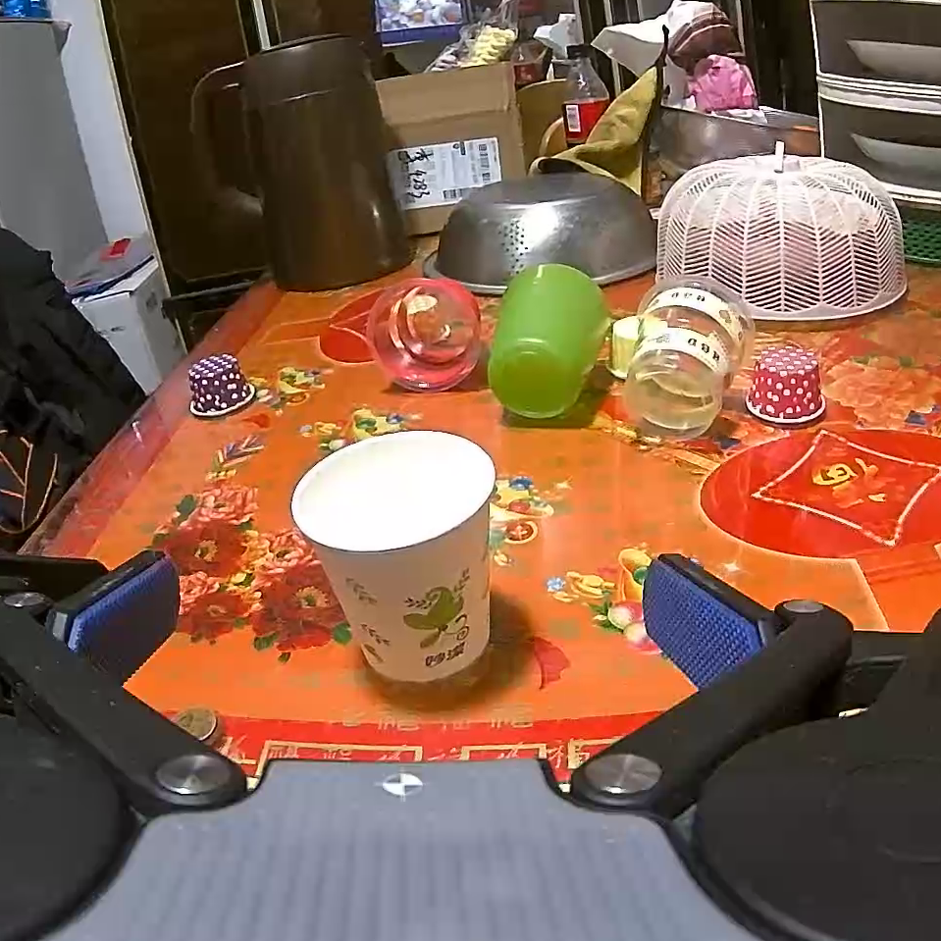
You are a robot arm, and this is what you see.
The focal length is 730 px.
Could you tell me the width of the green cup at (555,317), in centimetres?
6.4 centimetres
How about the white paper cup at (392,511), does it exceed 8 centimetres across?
No
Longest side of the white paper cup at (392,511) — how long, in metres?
0.095 metres
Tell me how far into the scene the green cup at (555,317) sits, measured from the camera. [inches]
16.8 inches
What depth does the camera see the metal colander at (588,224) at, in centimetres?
65.5 centimetres
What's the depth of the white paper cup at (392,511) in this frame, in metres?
0.249 metres
